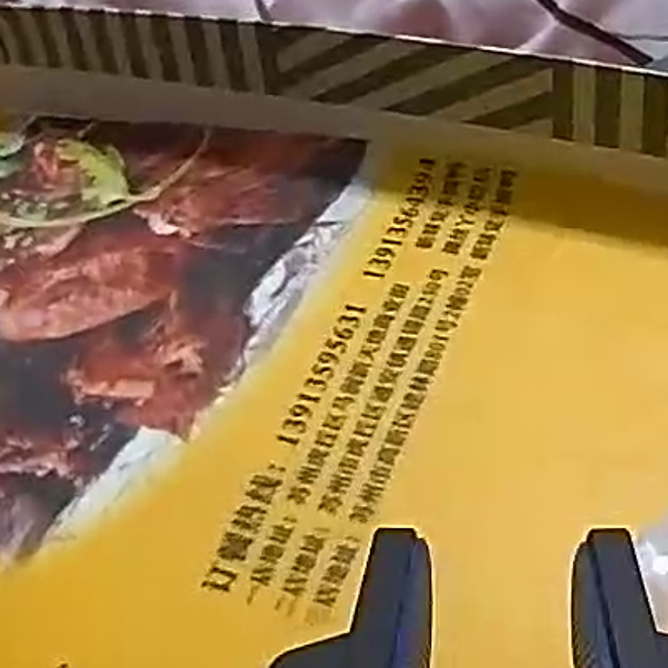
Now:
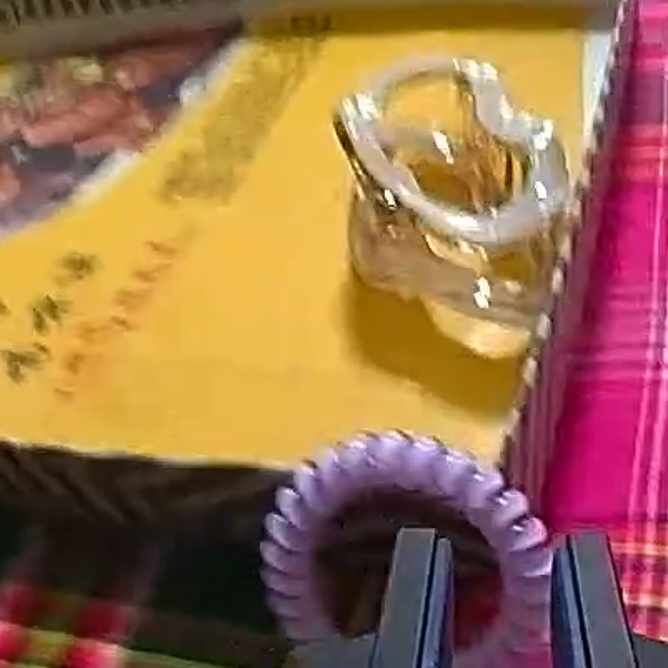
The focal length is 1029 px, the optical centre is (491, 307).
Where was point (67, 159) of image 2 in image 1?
[59, 404]
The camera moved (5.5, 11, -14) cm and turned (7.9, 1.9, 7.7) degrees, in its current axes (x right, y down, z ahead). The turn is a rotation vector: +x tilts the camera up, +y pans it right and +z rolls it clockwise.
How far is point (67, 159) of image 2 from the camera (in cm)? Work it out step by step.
Same point in image 1: (59, 404)
Lens distortion: too large to triangulate
Estimated depth ≈ 33.1 cm
